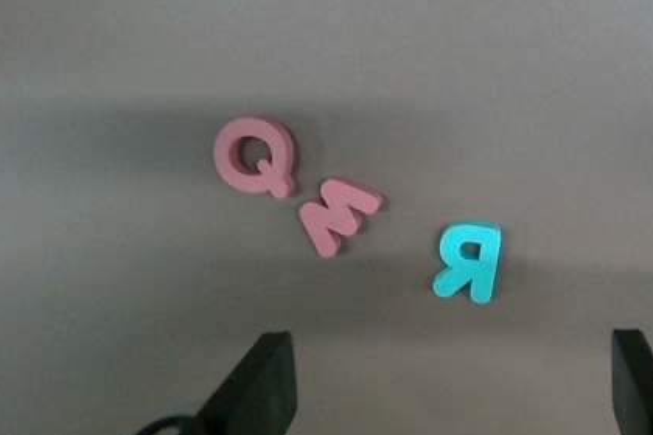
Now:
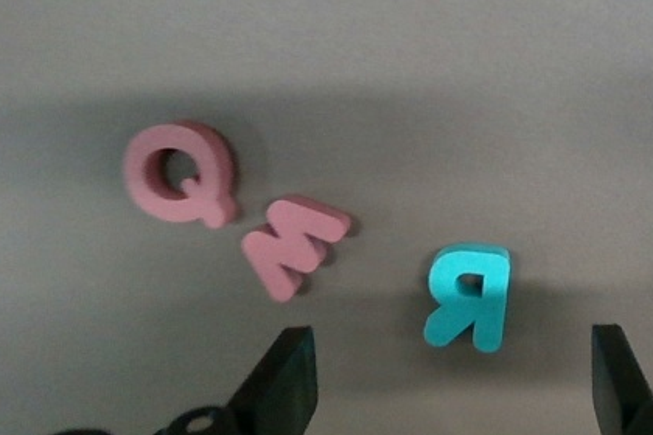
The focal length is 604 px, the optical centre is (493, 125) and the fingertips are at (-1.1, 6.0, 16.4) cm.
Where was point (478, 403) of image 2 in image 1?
[471, 343]
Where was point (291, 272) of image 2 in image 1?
[335, 235]
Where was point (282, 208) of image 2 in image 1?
[332, 186]
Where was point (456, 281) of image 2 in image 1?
[460, 248]
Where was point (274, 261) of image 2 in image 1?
[322, 226]
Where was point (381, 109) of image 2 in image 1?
[412, 116]
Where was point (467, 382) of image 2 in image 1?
[463, 325]
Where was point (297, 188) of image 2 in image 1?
[343, 171]
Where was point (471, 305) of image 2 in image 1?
[470, 267]
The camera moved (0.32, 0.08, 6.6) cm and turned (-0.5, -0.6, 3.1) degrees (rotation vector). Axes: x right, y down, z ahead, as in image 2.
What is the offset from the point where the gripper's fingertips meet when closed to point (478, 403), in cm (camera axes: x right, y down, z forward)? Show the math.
Same point in image 1: (471, 343)
Lens distortion: small
Corrected for the turn = (471, 343) rotated by (0.5, 0.6, -3.1) degrees = (489, 338)
Shift in y = 338 - 403 = -65 px
Pixels from centre = 338 - 125 = 213 px
Depth = (focal length * move down - pixels from centre * move ahead) / shift = (604 * 0.08 - 213 * 6.6) / (-65) = (48.32 - 1405.8) / (-65) = -1357.48 / (-65) = 20.9 cm
Right of the camera = (x - centre x) * depth / focal length = (478 - 493) * 20.9 / 604 = -0.5 cm
Down from the camera = (y - centre y) * depth / focal length = (403 - 125) * 20.9 / 604 = 9.6 cm
Offset = (right, down, depth) - fingertips = (-0.5, 9.6, 20.9) - (-1.1, 6.0, 16.4) = (0.6, 3.6, 4.5) cm
Would the fingertips close on that exact spot? no
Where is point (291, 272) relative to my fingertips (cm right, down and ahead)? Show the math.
Same point in image 1: (335, 235)
Lens distortion: small
Corrected for the turn = (335, 235) rotated by (0.5, 0.6, -3.1) degrees = (348, 237)
Shift in x = 348 - 291 = 57 px
Pixels from centre = 348 - 493 = -145 px
Depth = (focal length * move right - pixels from centre * move ahead) / shift = (604 * 0.32 - (-145) * 6.6) / 57 = (193.28 - (-957)) / 57 = 1150.28 / 57 = 20.2 cm
Right of the camera = (x - centre x) * depth / focal length = (291 - 493) * 20.2 / 604 = -6.8 cm
Down from the camera = (y - centre y) * depth / focal length = (272 - 125) * 20.2 / 604 = 4.9 cm
Offset = (right, down, depth) - fingertips = (-6.8, 4.9, 20.2) - (-1.1, 6.0, 16.4) = (-5.7, -1.1, 3.8) cm
Would the fingertips close on that exact spot? no
